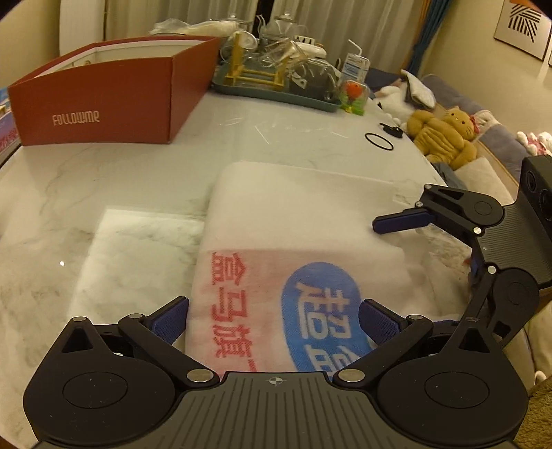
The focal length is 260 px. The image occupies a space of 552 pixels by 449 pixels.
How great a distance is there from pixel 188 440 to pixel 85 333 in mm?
61

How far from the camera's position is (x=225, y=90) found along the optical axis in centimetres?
39.4

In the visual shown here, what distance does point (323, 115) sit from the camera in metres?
0.417

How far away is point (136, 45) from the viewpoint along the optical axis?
0.334m

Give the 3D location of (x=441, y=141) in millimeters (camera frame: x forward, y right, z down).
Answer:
(1198, 968, -566)

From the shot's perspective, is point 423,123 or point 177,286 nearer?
point 177,286

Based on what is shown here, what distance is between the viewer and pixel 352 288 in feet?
0.584

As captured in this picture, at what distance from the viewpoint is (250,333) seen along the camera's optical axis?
0.142 metres

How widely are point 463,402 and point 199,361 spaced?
12.3cm

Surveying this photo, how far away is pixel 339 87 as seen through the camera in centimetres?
44.7

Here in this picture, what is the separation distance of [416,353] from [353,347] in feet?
0.284

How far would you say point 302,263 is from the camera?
179 millimetres

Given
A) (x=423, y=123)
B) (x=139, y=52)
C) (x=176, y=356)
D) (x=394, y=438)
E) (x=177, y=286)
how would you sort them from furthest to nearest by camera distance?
1. (x=423, y=123)
2. (x=139, y=52)
3. (x=177, y=286)
4. (x=176, y=356)
5. (x=394, y=438)

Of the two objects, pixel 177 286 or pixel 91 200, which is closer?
pixel 177 286

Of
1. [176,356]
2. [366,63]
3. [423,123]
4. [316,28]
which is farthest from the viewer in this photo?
[316,28]

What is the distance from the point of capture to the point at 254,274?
16.5 centimetres

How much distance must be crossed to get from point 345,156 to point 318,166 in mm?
62

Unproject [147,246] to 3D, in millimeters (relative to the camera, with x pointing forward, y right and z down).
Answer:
(177, -97, 6)

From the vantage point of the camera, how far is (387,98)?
149.4 cm

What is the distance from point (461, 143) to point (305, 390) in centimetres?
160.1

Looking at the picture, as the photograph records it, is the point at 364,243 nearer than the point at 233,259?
No

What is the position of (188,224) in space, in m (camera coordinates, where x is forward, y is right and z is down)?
(0.199, -0.070, -0.011)

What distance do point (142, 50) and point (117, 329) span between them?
513 mm
